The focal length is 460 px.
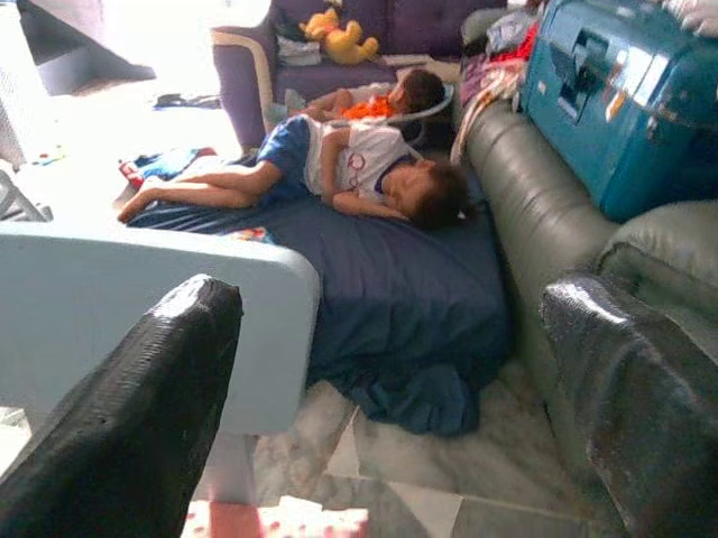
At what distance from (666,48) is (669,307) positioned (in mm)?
357

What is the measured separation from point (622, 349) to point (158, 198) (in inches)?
47.68

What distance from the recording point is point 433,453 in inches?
34.86

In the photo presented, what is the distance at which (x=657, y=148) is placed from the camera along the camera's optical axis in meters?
0.62

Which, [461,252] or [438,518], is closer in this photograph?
[438,518]

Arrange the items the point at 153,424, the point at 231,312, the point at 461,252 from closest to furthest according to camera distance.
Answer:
1. the point at 153,424
2. the point at 231,312
3. the point at 461,252

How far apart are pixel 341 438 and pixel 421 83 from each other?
111.4cm

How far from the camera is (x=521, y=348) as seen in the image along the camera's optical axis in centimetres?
95.3

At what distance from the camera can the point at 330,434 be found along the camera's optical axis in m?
0.91

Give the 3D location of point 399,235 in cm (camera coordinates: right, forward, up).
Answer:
(9.3, 105.0, 6.3)

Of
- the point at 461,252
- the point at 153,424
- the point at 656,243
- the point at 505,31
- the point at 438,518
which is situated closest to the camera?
the point at 153,424

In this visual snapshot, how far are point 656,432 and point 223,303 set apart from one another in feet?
0.25

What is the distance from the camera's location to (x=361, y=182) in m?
1.14

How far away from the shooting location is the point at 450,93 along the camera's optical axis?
4.886 ft

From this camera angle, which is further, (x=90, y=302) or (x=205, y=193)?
(x=205, y=193)

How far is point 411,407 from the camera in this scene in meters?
0.93

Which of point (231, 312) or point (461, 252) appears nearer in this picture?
point (231, 312)

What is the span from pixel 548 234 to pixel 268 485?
2.238ft

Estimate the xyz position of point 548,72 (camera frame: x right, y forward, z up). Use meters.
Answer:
(0.406, 0.975, 0.412)

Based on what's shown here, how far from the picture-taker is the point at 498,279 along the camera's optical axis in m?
0.94

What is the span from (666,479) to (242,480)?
462mm

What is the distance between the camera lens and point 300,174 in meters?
1.17

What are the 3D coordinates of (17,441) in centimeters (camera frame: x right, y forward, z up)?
(-67.2, 88.8, -34.9)
